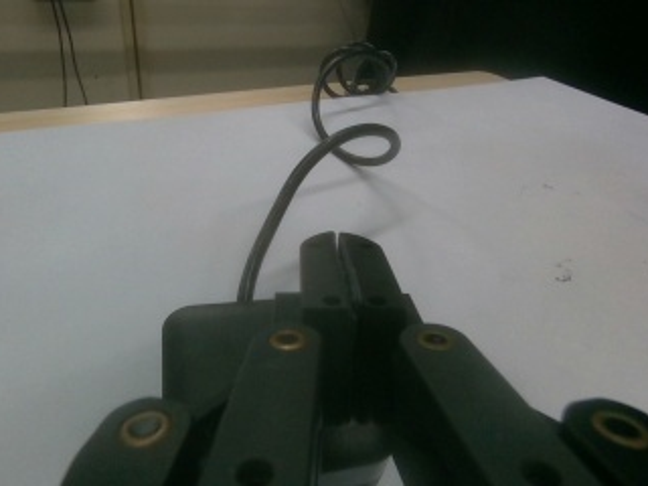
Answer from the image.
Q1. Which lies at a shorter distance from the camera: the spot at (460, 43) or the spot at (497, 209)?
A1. The spot at (497, 209).

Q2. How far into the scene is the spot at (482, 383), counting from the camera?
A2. 6.4 cm.

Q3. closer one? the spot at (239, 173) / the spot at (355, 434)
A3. The spot at (355, 434).

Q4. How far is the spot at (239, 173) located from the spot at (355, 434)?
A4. 25.9 cm.

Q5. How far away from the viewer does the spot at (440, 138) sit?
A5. 43.9 cm.

